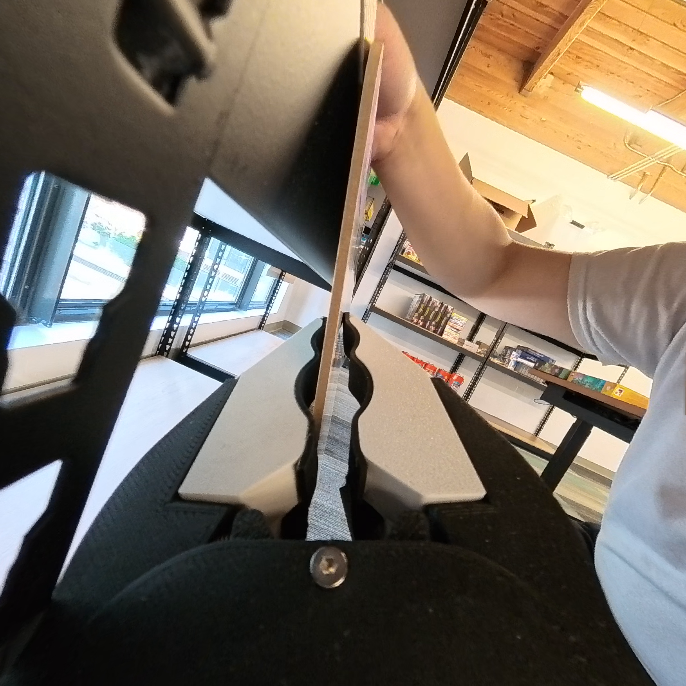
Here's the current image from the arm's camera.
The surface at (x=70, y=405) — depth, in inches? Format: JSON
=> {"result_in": 1.3}
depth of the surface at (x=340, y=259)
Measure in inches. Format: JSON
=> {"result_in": 3.8}
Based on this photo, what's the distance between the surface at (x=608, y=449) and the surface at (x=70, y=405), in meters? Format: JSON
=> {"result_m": 5.015}
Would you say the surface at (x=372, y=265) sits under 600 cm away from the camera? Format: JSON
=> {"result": true}
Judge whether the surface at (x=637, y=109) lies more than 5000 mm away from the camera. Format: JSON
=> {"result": false}
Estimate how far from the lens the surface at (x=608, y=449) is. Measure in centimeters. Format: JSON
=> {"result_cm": 374.3}
